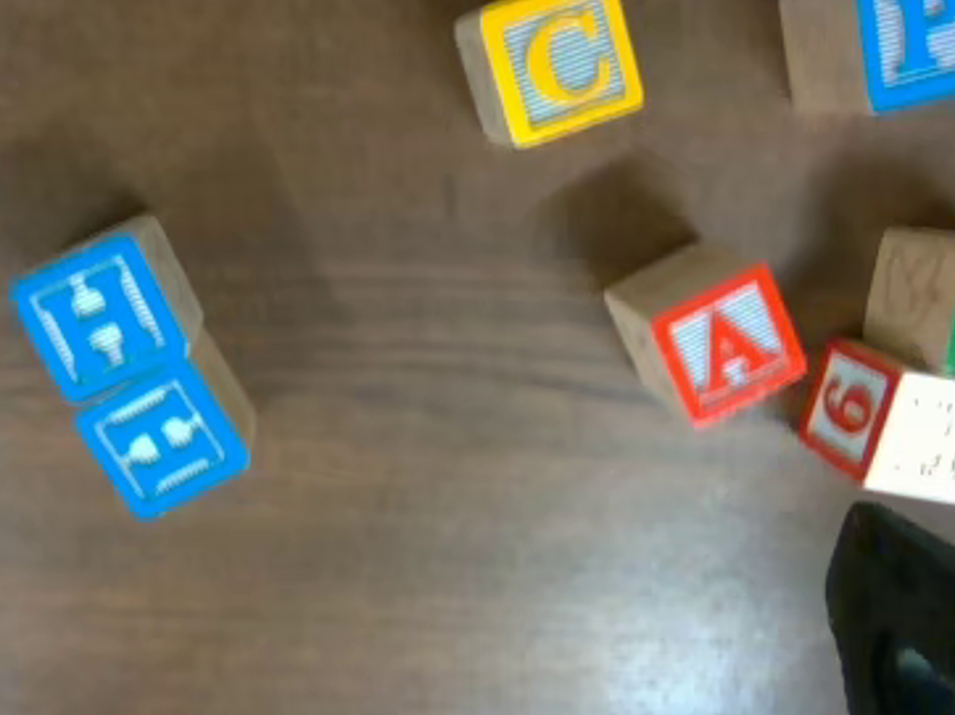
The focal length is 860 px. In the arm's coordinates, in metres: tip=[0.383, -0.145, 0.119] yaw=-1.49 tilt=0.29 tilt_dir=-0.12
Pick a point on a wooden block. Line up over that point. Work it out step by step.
Wooden block: at (700, 312)
Where the gripper would land: (325, 318)
Gap right in the image ≈ 0.084 m
Gap up in the image ≈ 0.008 m
Image right, in the arm's axes = (cos(yaw), sin(yaw)) = (cos(-1.49), sin(-1.49)) = (0.081, -0.997)
Image up, in the arm's axes = (-sin(yaw), cos(yaw)) = (0.997, 0.081)
Move = gap right * image right + gap up * image up = 0.084 * (0.081, -0.997) + 0.008 * (0.997, 0.081) = (0.015, -0.083) m
Target = tip + move = (0.383, -0.145) + (0.015, -0.083) = (0.398, -0.228) m
Distance to move = sqrt(0.015^2 + (-0.083)^2) = 0.084 m
Lined up to begin with (within 0.02 m)? 0.084 >= 0.02, so no
